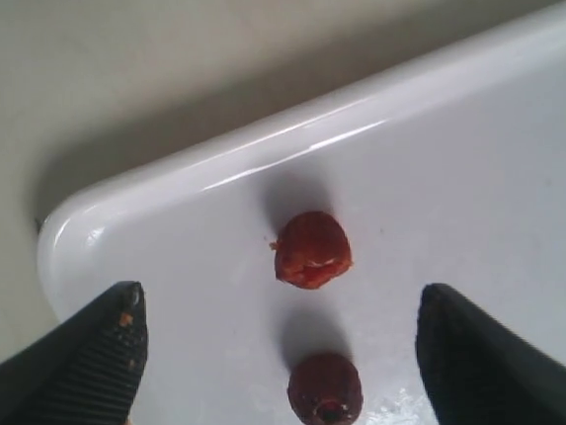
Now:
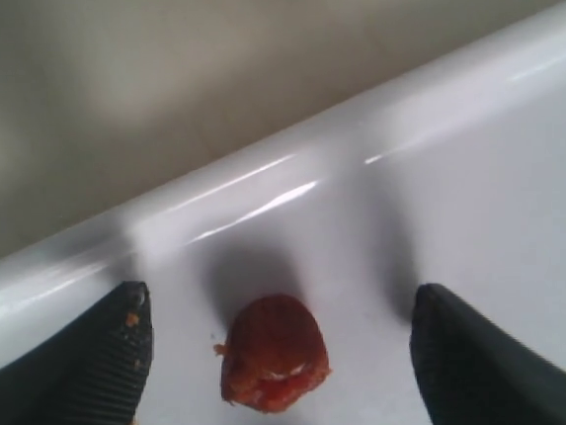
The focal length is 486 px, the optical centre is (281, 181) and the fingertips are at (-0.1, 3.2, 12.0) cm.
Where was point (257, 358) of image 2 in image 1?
[301, 252]
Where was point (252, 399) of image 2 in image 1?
[296, 279]
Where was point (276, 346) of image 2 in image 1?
[315, 245]
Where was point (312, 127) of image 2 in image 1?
[346, 94]
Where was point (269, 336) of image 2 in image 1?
[311, 238]
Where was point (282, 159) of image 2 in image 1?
[320, 117]
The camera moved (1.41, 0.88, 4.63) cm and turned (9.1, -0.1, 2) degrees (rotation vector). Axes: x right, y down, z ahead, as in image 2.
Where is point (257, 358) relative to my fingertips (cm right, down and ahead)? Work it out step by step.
In image 1: (301, 252)
Lens distortion: small
Corrected for the turn = (301, 252) rotated by (-9.1, 0.1, -2) degrees = (307, 333)
Parallax in x = 307 - 257 = 50 px
Pixels from centre = 307 - 281 = 26 px
Depth = (focal length * move right - pixels from centre * move ahead) / parallax = (486 * 1.41 - 26 * 4.63) / 50 = (685.26 - 120.38) / 50 = 564.88 / 50 = 11.3 cm
Right of the camera = (x - centre x) * depth / focal length = (257 - 281) * 11.3 / 486 = -0.6 cm
Down from the camera = (y - centre y) * depth / focal length = (358 - 181) * 11.3 / 486 = 4.1 cm
From the fingertips = (right, down, depth) - fingertips = (-0.6, 4.1, 11.3) - (-0.1, 3.2, 12.0) = (-0.5, 0.9, -0.7) cm
Between the fingers? yes
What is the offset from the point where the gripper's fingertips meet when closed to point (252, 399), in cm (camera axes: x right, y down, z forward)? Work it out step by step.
In image 1: (296, 279)
Lens distortion: small
Corrected for the turn = (296, 279) rotated by (-9.1, 0.1, -2) degrees = (303, 362)
Parallax in x = 303 - 252 = 51 px
Pixels from centre = 303 - 281 = 22 px
Depth = (focal length * move right - pixels from centre * move ahead) / parallax = (486 * 1.41 - 22 * 4.63) / 51 = (685.26 - 101.86) / 51 = 583.4 / 51 = 11.4 cm
Right of the camera = (x - centre x) * depth / focal length = (252 - 281) * 11.4 / 486 = -0.7 cm
Down from the camera = (y - centre y) * depth / focal length = (399 - 181) * 11.4 / 486 = 5.1 cm
From the fingertips = (right, down, depth) - fingertips = (-0.7, 5.1, 11.4) - (-0.1, 3.2, 12.0) = (-0.6, 1.9, -0.6) cm
Between the fingers? maybe
